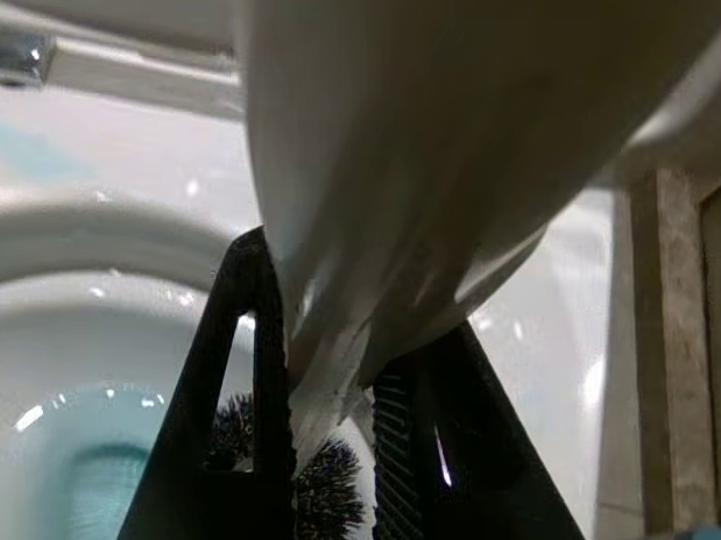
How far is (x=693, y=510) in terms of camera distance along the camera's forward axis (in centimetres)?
68.9

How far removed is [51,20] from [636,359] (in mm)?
700

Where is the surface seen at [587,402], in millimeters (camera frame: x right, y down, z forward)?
(88, 52, 309)

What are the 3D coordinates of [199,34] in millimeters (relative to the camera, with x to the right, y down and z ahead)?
(-62, -91, 283)

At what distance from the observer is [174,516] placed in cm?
7.5

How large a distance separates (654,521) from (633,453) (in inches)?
2.75

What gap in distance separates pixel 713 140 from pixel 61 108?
27.01 inches

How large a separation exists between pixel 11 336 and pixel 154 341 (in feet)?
0.230

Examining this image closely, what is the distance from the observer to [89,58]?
0.961 ft

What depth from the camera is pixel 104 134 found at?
0.998 ft

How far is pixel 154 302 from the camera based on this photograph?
354 mm

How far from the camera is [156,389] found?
0.396 metres

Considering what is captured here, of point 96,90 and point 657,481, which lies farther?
point 657,481

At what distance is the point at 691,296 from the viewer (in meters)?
0.786

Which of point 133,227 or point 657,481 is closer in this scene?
point 133,227

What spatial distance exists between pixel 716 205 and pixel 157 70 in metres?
0.676

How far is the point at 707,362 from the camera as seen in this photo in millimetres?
758

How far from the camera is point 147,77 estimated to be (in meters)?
0.301

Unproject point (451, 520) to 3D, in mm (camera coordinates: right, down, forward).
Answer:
(9, 26, 79)

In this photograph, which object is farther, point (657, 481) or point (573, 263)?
point (657, 481)

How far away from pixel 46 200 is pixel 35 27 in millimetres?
68
